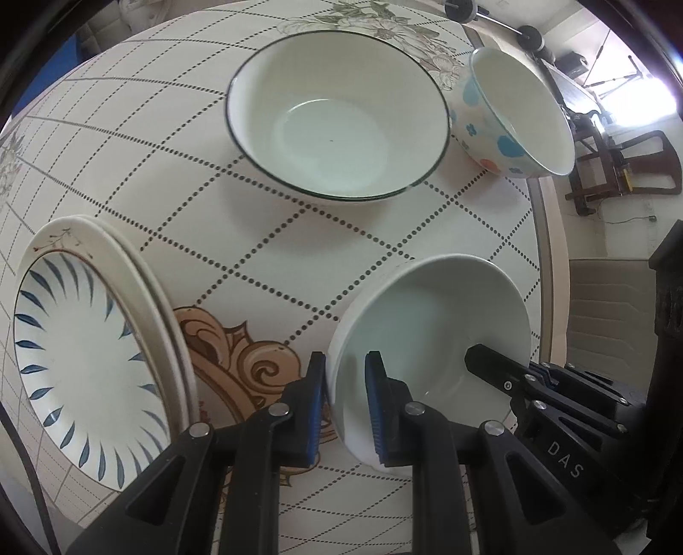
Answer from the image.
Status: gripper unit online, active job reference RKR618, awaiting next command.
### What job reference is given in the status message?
RKR618

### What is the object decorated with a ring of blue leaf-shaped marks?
It is a plate resting on top of a stack.

### Please tell me whether the spot at <389, 411> or the white bowl at <431, 324> is farther from the camera.
the white bowl at <431, 324>

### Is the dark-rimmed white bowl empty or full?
It is empty.

### How far is the desk at <299, 239> from where the picture was taken?
15.7 centimeters

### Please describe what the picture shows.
The picture shows a black gripper above a table with a patterned white covering, on which bowls and a stack of plates have been placed, with a wooden chair and a dumbbell in the background.

